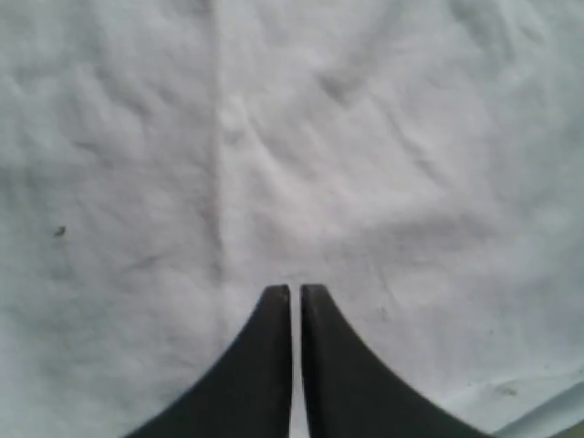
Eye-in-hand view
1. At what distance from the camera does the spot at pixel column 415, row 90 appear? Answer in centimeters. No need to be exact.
Depth: 18cm.
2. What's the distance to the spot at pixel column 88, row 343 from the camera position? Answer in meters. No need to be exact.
I'd say 0.13m.
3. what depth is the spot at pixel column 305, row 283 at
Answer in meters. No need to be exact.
That's 0.16m.
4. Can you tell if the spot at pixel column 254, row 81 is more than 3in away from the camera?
Yep
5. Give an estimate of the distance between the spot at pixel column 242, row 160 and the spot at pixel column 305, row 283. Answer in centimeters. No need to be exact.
Straight line: 5cm.
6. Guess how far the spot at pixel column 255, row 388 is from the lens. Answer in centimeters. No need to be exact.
Maybe 7cm.
